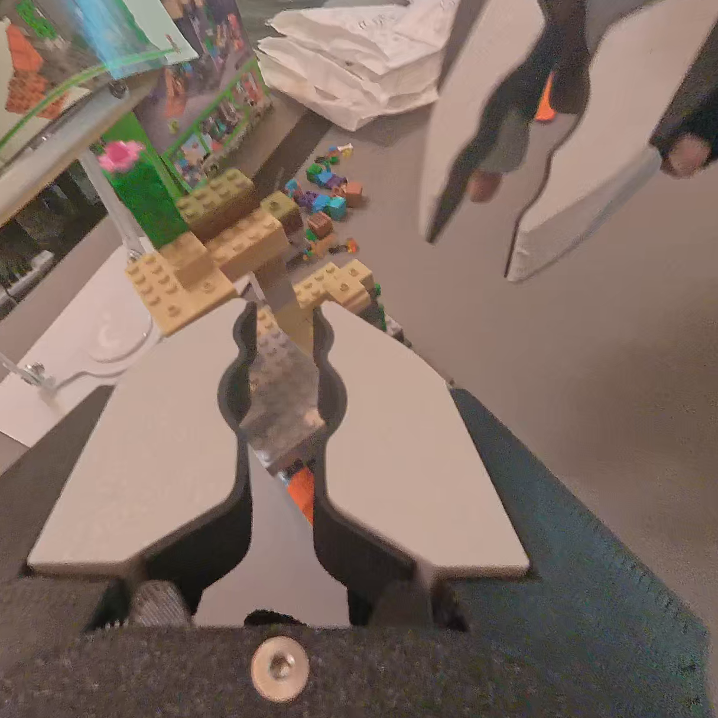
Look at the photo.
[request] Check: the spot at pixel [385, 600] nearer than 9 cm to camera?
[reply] yes
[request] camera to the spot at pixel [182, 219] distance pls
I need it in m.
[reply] 0.178 m
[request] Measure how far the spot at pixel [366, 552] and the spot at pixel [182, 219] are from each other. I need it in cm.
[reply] 15.4 cm
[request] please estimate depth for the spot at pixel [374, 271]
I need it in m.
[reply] 0.396 m
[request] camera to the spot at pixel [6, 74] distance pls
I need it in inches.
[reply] 8.5 in
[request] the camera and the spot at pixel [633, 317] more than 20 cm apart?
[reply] yes
